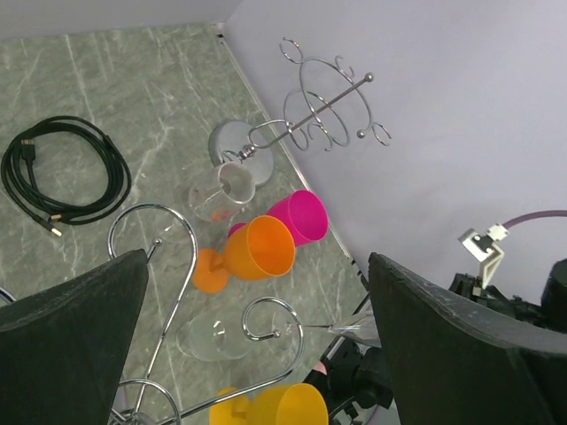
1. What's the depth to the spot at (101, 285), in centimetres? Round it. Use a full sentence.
The camera is separated from the spot at (101, 285) by 11 centimetres.
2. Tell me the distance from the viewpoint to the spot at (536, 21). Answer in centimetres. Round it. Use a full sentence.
The distance between the lens and the spot at (536, 21) is 57 centimetres.
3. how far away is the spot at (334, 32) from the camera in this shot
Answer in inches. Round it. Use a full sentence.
From the viewpoint of this photo, the spot at (334, 32) is 29 inches away.
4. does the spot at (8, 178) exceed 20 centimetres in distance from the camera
yes
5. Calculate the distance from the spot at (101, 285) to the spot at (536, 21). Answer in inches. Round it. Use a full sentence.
The straight-line distance between the spot at (101, 285) and the spot at (536, 21) is 28 inches.
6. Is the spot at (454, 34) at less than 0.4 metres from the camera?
no
